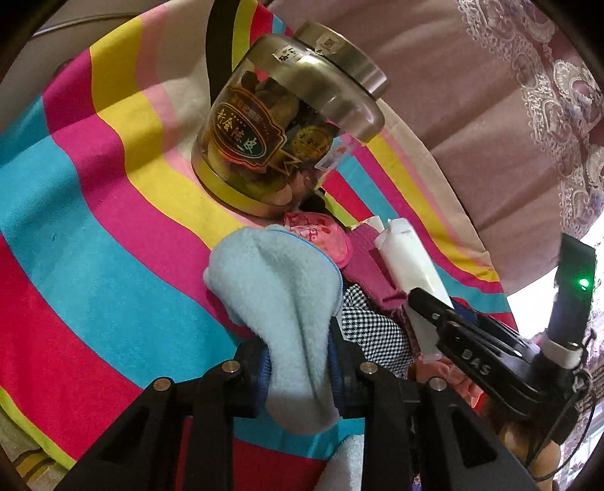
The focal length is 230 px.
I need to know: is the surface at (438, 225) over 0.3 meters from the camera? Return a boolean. True
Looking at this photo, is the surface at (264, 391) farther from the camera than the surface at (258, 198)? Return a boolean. False
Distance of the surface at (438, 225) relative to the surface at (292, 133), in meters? The surface at (438, 225) lies at a distance from the surface at (292, 133) of about 0.498 meters.
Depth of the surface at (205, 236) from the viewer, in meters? From the lens, the surface at (205, 236) is about 0.173 meters away.
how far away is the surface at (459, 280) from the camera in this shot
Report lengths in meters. The scene depth at the surface at (459, 280) is 0.536 meters.
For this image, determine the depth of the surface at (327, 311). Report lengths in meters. The picture puts the surface at (327, 311) at a depth of 0.107 meters.
